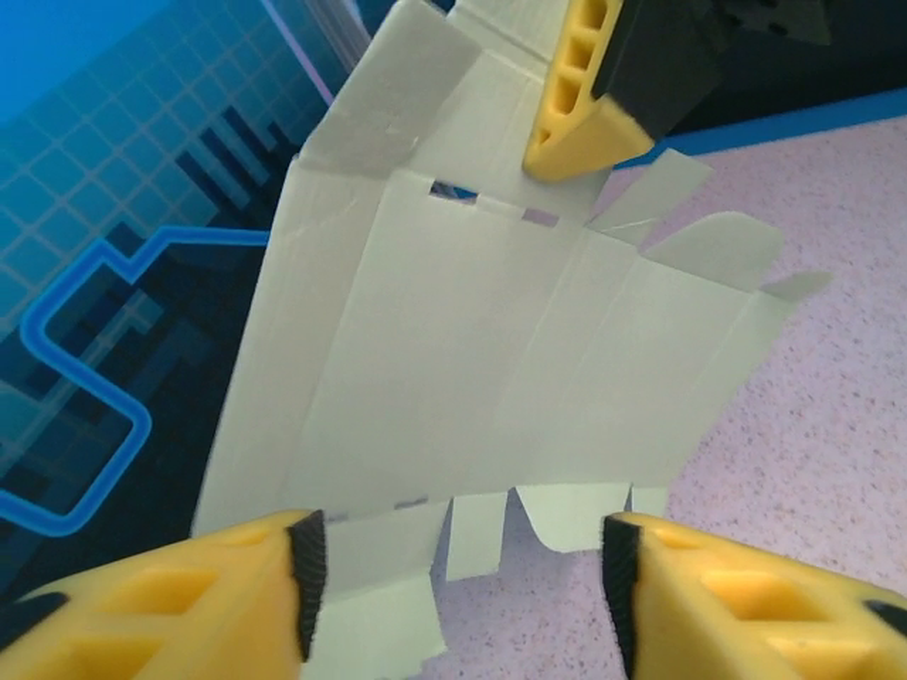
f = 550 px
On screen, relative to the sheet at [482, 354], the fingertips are lower.
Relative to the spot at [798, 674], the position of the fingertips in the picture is higher.
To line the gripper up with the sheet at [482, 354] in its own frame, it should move 1 cm to the right and 4 cm down.
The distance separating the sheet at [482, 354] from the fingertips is 14 cm.
